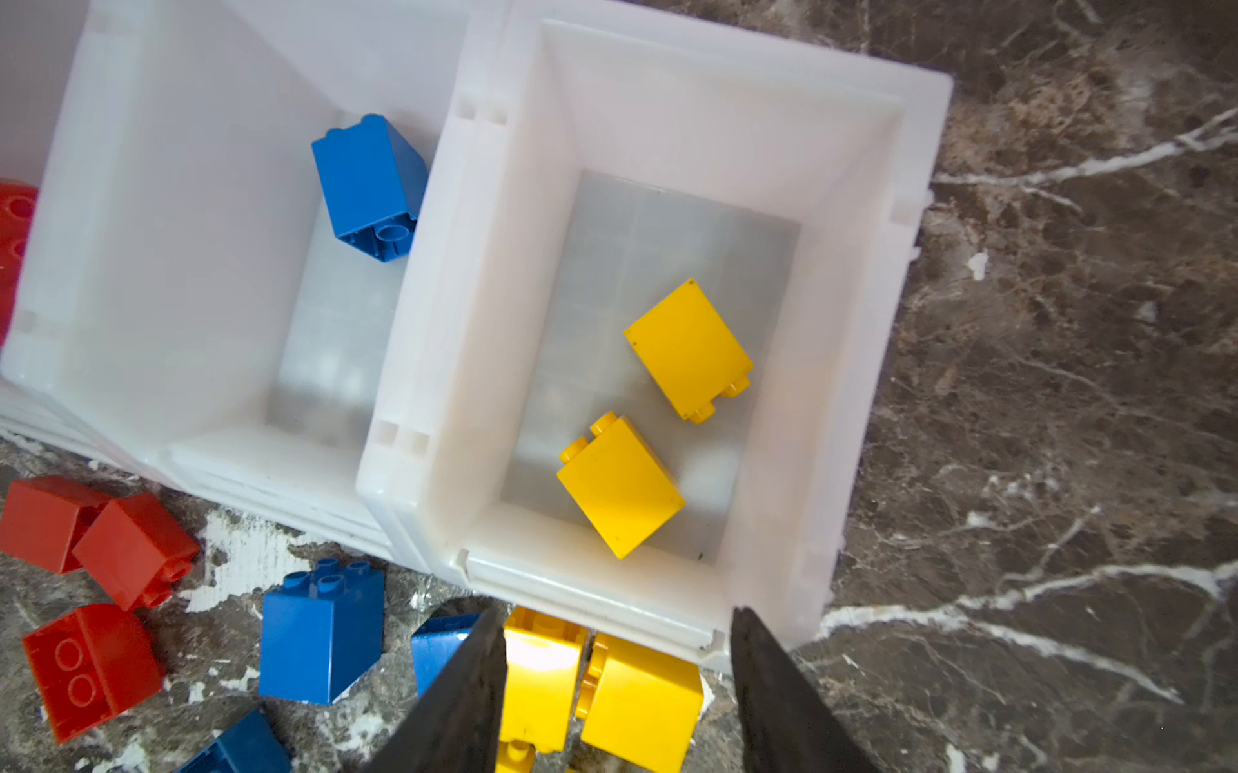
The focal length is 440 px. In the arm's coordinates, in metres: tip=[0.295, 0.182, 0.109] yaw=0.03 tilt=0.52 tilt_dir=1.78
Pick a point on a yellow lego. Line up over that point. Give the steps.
Yellow lego: at (616, 478)
Going straight down, the gripper lands at: (629, 541)
Error right in the image ≈ -0.004 m
Error up in the image ≈ 0.021 m
Image right, in the arm's axes = (cos(yaw), sin(yaw)) = (cos(0.03), sin(0.03)) = (1.000, 0.030)
Image up, in the arm's axes = (-sin(yaw), cos(yaw)) = (-0.030, 1.000)
Move = error right · image right + error up · image up = -0.004 · (1.000, 0.030) + 0.021 · (-0.030, 1.000) = (-0.005, 0.021) m
New position = tip + move = (0.295, 0.182) + (-0.005, 0.021) = (0.290, 0.203) m
Length of the move = √((-0.005)² + 0.021²) = 0.022 m
Lined up already (within 0.02 m)? 0.022 ≥ 0.02, so no
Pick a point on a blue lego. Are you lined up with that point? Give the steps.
Blue lego: at (371, 170)
Going straight down, the gripper lands at: (629, 541)
Error right in the image ≈ -0.100 m
Error up in the image ≈ 0.134 m
Image right, in the arm's axes = (cos(yaw), sin(yaw)) = (cos(0.03), sin(0.03)) = (1.000, 0.030)
Image up, in the arm's axes = (-sin(yaw), cos(yaw)) = (-0.030, 1.000)
Move = error right · image right + error up · image up = -0.100 · (1.000, 0.030) + 0.134 · (-0.030, 1.000) = (-0.104, 0.131) m
New position = tip + move = (0.295, 0.182) + (-0.104, 0.131) = (0.191, 0.313) m
Length of the move = √((-0.104)² + 0.131²) = 0.167 m
Lined up (within 0.02 m)? 0.167 ≥ 0.02, so no
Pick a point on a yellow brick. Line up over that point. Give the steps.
Yellow brick: at (638, 706)
Going straight down, the gripper lands at: (629, 541)
Error right in the image ≈ 0.003 m
Error up in the image ≈ -0.058 m
Image right, in the arm's axes = (cos(yaw), sin(yaw)) = (cos(0.03), sin(0.03)) = (1.000, 0.030)
Image up, in the arm's axes = (-sin(yaw), cos(yaw)) = (-0.030, 1.000)
Move = error right · image right + error up · image up = 0.003 · (1.000, 0.030) + (-0.058) · (-0.030, 1.000) = (0.005, -0.058) m
New position = tip + move = (0.295, 0.182) + (0.005, -0.058) = (0.300, 0.124) m
Length of the move = √(0.005² + (-0.058)²) = 0.058 m
Lined up already (within 0.02 m)? 0.058 ≥ 0.02, so no
